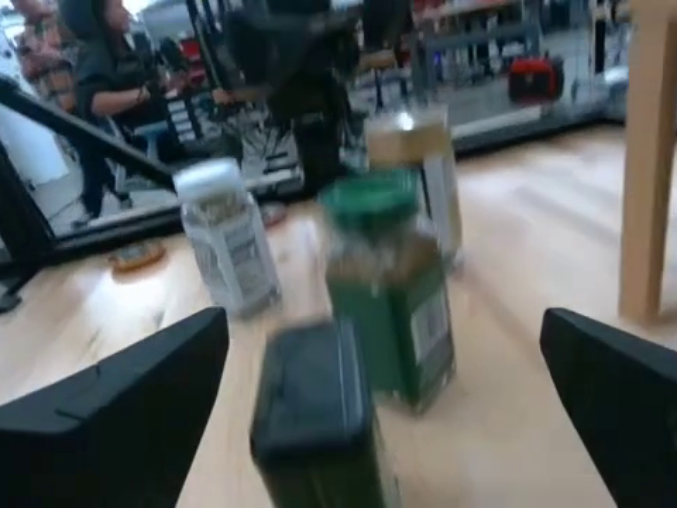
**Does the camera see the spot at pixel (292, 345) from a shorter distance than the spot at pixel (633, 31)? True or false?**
True

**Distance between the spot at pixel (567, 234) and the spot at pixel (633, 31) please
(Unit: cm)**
17.9 centimetres

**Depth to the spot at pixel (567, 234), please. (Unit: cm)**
34.5 centimetres

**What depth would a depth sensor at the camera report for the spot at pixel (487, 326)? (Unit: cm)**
26.6 centimetres

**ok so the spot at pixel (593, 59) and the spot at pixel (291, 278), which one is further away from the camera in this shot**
The spot at pixel (593, 59)

